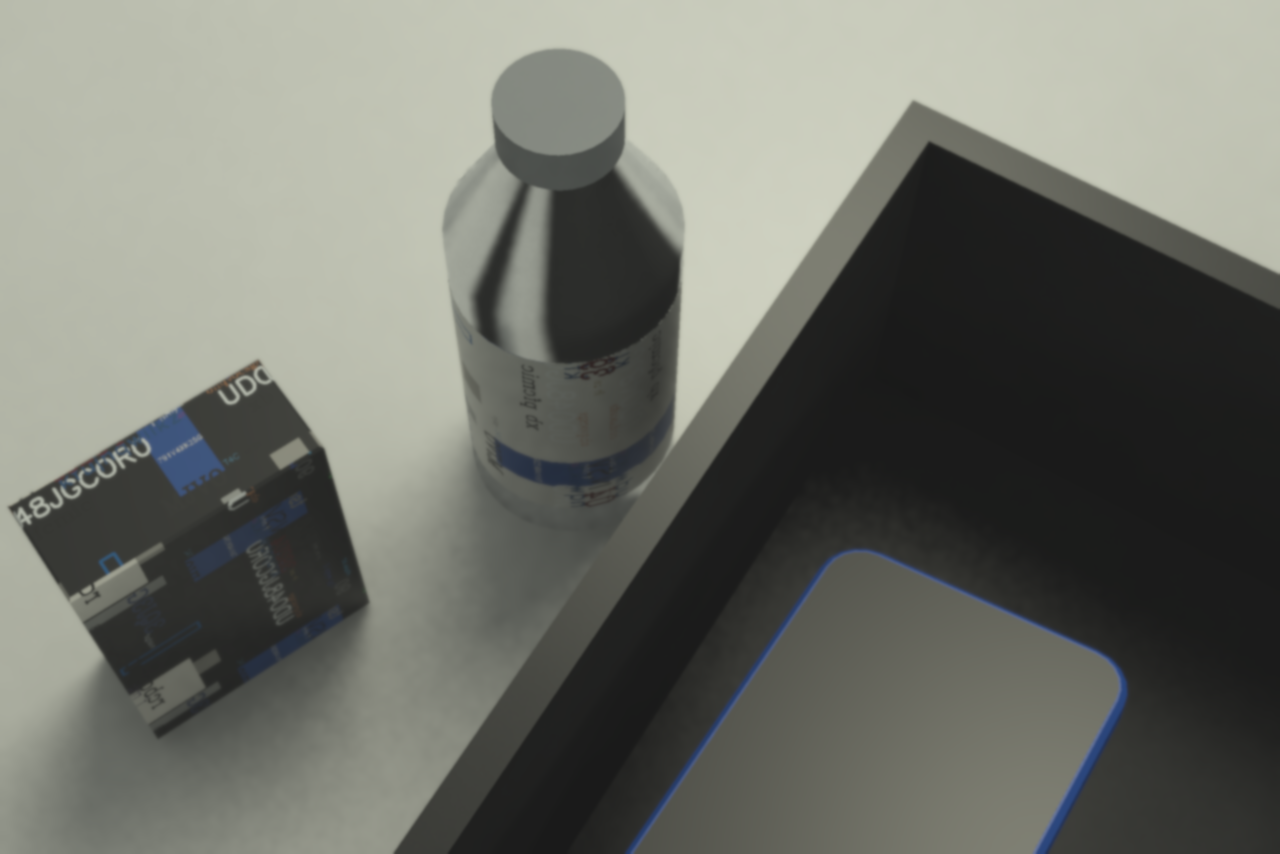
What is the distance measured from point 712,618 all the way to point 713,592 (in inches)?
0.80

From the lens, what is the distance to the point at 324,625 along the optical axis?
0.520 m

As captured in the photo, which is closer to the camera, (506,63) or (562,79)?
(562,79)

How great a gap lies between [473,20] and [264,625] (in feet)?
0.780

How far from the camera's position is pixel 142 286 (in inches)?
22.80

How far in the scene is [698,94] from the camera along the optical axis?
0.618 m

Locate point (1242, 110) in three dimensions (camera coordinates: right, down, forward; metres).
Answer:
(0.199, -0.105, 0.617)

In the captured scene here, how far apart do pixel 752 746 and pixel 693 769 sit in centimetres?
1.4

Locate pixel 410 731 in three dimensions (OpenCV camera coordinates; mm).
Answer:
(-63, 83, 511)

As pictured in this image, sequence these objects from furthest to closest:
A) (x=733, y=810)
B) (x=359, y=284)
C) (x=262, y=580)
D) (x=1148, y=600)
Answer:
(x=359, y=284)
(x=1148, y=600)
(x=262, y=580)
(x=733, y=810)

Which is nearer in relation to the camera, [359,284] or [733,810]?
[733,810]

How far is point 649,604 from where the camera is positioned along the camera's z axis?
43.1 cm

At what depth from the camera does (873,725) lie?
41.8 cm

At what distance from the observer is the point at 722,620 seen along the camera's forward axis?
52.4 centimetres

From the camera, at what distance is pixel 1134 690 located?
51.5cm

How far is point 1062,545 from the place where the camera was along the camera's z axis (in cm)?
53.6

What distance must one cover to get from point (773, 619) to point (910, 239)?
11.3cm
